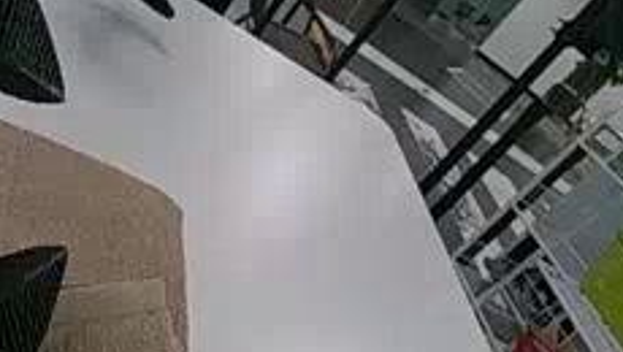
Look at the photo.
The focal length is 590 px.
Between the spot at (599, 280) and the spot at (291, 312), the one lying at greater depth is the spot at (599, 280).
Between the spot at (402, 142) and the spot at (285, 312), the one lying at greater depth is the spot at (402, 142).
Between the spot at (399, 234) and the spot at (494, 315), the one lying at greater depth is the spot at (494, 315).
